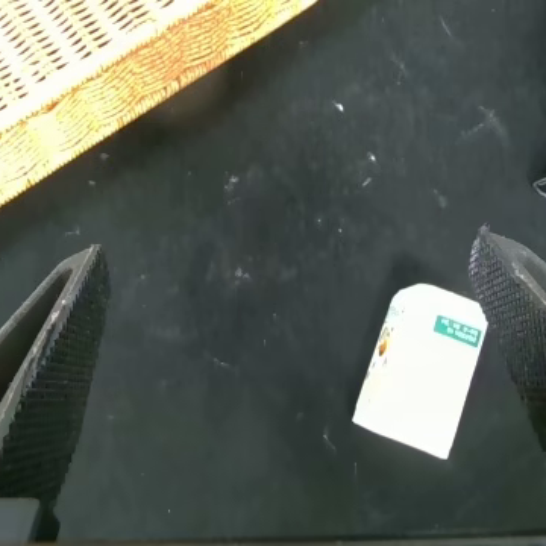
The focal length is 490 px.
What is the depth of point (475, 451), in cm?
27.2
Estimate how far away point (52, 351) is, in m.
0.082
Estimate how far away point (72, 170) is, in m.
0.291
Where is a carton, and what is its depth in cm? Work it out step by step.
Position in the image: (420, 369)
Opposite edges: (399, 440), (448, 290)
Span in pixels = √((448 − 399)² + (440 − 290)²) = 158 px
Real span ≈ 7.8 cm
Depth = focal length × real span ÷ span in pixels = 490 × 7.8 ÷ 158 = 24.2 cm
